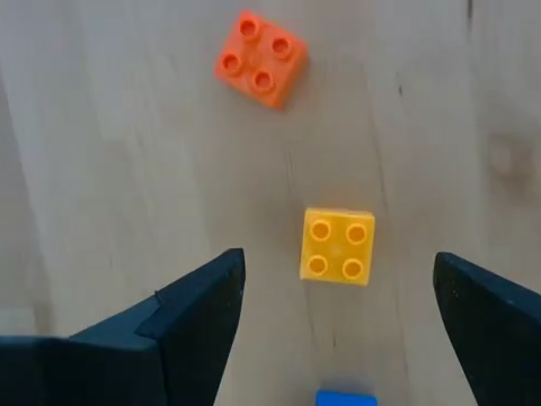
Input: Would the orange block at 260,56 be farther from the viewpoint than the spot at pixel 253,237? Write 1 for yes and 0 for no.
Output: 0
Input: camera to the spot at pixel 237,25 distance pls
Output: ~161 mm
Input: I want to know how far the yellow block at 336,245 is from the camera.
Output: ~163 mm
Input: Does the counter at 529,134 appear deeper in the image than the spot at pixel 131,37? Write 1 for yes and 0 for no.
Output: 0
Input: Estimate the camera's range to the spot at pixel 396,367.
Output: ~183 mm
